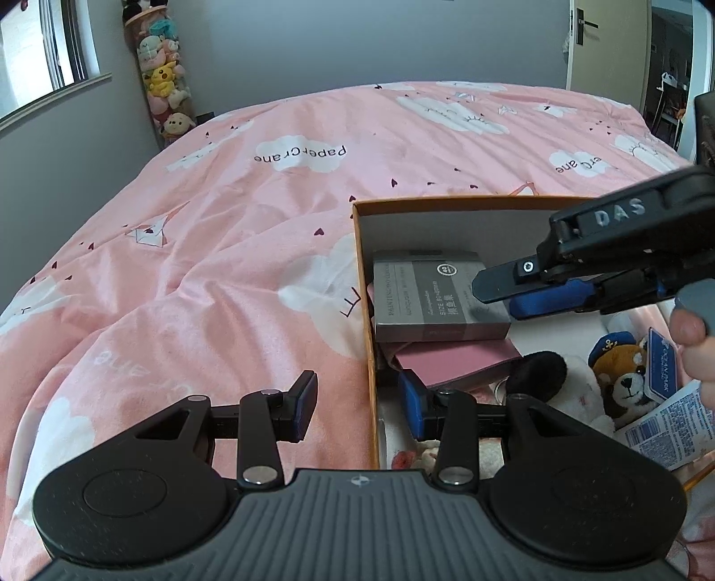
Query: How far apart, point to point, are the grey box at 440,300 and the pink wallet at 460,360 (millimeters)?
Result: 41 millimeters.
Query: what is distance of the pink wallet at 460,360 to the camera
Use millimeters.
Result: 186 millimeters.
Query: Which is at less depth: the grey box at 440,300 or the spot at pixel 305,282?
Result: The grey box at 440,300.
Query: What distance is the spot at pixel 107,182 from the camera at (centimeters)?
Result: 122.7 centimeters.
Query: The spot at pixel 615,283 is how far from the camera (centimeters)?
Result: 15.7 centimeters.
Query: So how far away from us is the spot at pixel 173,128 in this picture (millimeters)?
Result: 1549 millimeters.
